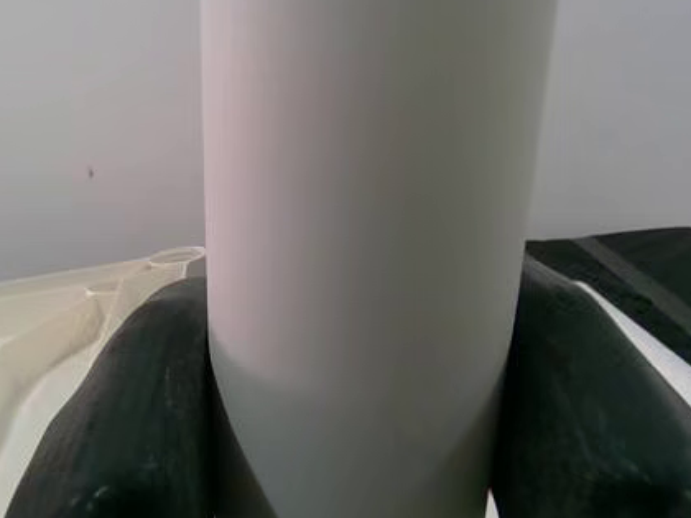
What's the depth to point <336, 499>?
0.068 metres
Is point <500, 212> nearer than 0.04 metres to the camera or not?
No
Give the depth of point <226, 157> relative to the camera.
0.064 metres
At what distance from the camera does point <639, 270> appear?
0.598 metres
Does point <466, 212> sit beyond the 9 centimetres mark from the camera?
No
